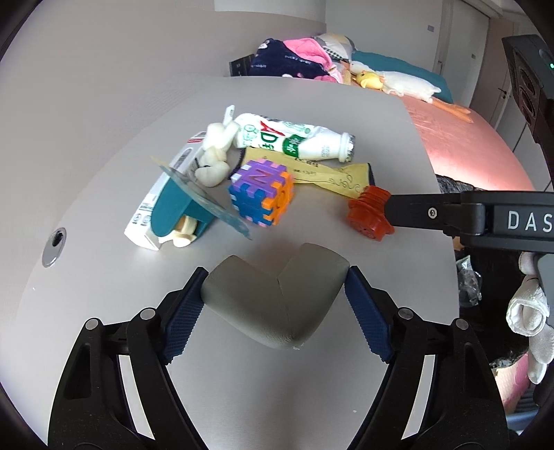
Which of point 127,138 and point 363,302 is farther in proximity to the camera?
point 127,138

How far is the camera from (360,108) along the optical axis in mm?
344

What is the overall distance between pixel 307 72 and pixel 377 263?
63.4 cm

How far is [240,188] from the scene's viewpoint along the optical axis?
15.9 cm

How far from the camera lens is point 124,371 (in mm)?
102

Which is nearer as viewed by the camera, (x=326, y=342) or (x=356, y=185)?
(x=326, y=342)

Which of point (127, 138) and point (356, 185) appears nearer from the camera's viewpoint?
point (356, 185)

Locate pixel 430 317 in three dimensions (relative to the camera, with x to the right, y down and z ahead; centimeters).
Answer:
(12.2, 7.8, 12.7)

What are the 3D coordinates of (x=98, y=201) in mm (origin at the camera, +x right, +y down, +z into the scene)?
(-246, -25, 214)

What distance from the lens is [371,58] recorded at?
1352mm

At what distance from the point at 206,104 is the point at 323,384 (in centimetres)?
46.2

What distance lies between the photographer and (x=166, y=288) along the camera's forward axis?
149mm

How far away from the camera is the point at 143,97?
0.299 metres

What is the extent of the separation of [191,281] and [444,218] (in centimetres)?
12.7

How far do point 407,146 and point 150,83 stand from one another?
0.473 metres

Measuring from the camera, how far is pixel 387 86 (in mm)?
1209

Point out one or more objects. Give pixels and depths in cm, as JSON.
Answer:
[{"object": "grey corner guard", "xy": [277, 305], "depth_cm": 9.3}]

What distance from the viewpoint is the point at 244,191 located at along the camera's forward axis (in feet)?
0.516
